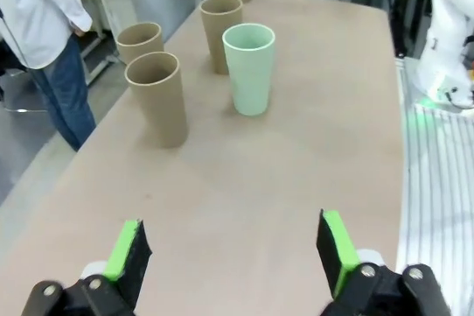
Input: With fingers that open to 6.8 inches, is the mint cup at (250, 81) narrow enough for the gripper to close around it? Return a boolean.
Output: True
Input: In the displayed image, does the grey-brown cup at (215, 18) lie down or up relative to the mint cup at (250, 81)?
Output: up
